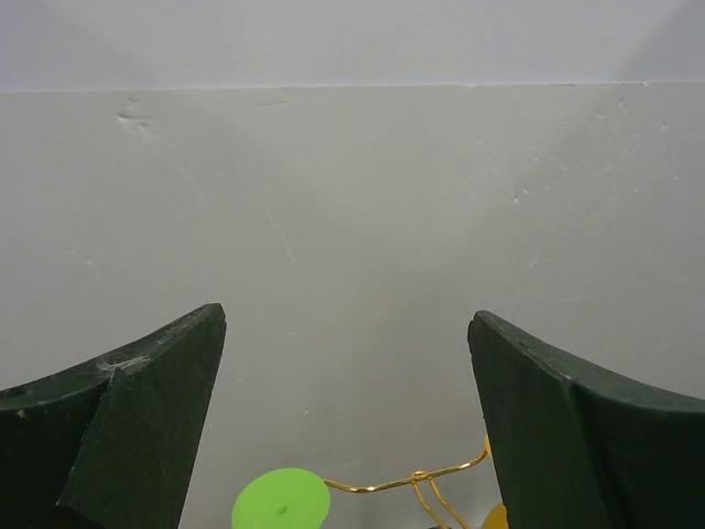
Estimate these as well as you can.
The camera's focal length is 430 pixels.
Operator: distance camera the spot at pixel (314,506)
In inches, please.
Robot: 13.4 in.
Operator: The spot at pixel (338,183) from the spot at pixel (314,506), distance (inches)?
Robot: 11.4 in.
Operator: Tell me if the spot at pixel (408,204) is nearer to the camera than 7.7 in. (yes/no)
Robot: No.
Operator: Measure the straight-line distance from the spot at pixel (198,236) to the spot at pixel (408,204). In inches, please.
Robot: 8.4 in.
